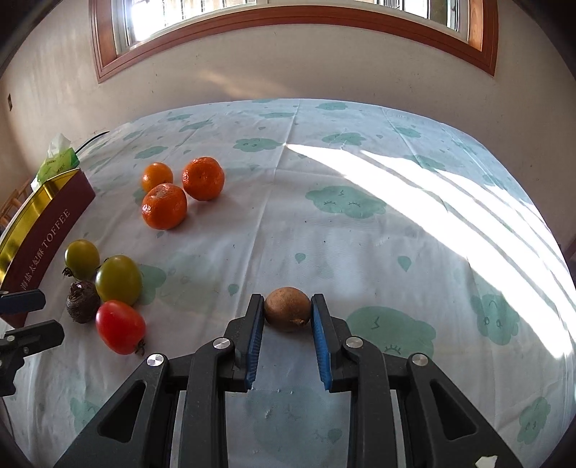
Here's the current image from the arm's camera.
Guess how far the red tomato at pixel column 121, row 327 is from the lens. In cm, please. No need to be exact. ~9 centimeters
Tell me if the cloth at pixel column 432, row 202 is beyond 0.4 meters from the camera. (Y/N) N
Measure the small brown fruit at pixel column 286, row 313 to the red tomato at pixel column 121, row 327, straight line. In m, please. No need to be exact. ~0.09 meters
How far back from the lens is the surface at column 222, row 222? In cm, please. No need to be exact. ~18 centimeters
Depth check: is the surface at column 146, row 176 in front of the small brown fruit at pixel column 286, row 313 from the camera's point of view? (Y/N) N
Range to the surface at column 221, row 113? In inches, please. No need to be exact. ~15 inches
